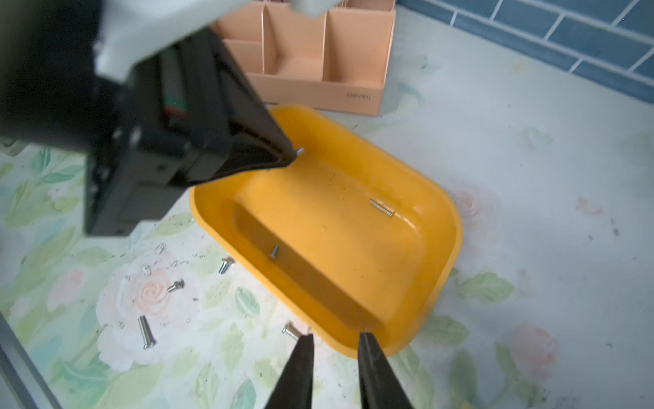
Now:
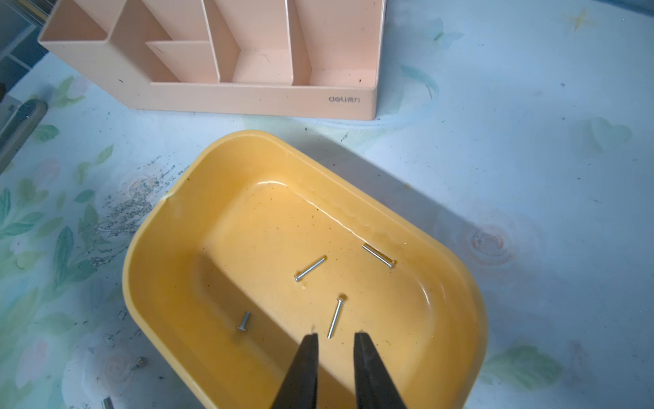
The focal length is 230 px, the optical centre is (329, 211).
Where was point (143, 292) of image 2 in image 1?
[203, 210]
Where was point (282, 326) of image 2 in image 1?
[305, 257]
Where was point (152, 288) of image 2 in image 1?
[207, 210]
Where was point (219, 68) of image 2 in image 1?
[264, 64]
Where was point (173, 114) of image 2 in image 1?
hidden
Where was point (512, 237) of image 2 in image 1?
[478, 200]
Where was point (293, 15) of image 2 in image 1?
[326, 33]
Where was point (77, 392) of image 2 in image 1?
[112, 311]
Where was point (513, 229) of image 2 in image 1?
[478, 195]
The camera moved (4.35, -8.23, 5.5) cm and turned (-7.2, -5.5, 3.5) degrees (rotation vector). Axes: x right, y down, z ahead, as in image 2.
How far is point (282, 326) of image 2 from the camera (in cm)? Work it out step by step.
In image 1: (305, 257)
Lens distortion: small, but non-square pixels can throw off triangulation
Estimated depth: about 21.3 cm
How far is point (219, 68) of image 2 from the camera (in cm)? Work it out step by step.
In image 1: (264, 64)
Lens distortion: small, but non-square pixels can throw off triangulation
Estimated depth: about 23.9 cm
